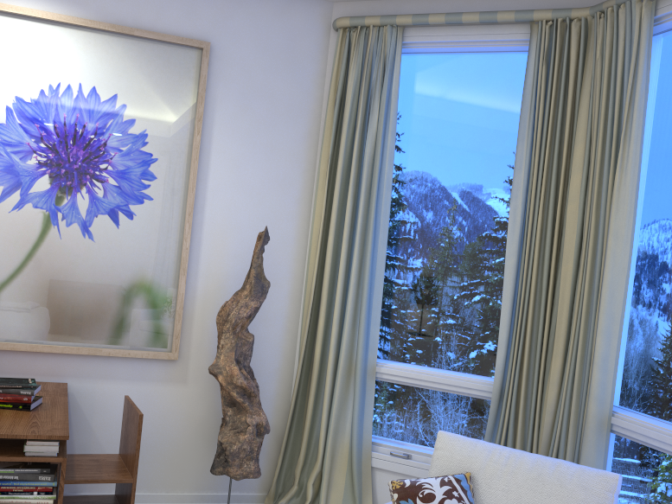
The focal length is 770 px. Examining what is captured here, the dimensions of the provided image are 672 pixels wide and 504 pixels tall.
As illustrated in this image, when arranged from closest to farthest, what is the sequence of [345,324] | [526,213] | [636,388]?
[636,388], [526,213], [345,324]

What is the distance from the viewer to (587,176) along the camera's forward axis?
3.13 metres

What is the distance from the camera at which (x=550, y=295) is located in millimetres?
3216

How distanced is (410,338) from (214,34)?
1.67 m

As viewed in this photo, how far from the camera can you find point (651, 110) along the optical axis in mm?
3002

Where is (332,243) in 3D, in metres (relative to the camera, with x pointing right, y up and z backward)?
(-0.02, 0.04, -3.57)

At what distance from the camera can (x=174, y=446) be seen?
3.53 metres

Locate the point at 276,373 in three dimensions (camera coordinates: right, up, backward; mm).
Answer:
(-289, -586, -3682)

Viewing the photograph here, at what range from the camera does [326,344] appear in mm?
3608

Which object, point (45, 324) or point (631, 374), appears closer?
point (631, 374)

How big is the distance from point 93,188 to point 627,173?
7.23 feet

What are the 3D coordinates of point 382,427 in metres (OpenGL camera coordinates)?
(0.22, -0.81, -3.54)

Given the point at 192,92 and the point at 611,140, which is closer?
the point at 611,140

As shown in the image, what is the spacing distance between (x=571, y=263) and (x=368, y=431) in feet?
3.90

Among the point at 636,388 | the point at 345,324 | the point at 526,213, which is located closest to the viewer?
the point at 636,388

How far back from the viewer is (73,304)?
334 centimetres

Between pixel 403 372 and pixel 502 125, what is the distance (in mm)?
1191

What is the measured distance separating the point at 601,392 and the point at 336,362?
1188 mm

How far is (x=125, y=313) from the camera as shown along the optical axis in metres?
3.42

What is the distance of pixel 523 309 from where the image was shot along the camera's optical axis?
326cm

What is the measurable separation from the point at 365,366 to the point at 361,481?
1.73 feet

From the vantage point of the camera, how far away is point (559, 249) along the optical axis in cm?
326

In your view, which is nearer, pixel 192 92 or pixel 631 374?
pixel 631 374
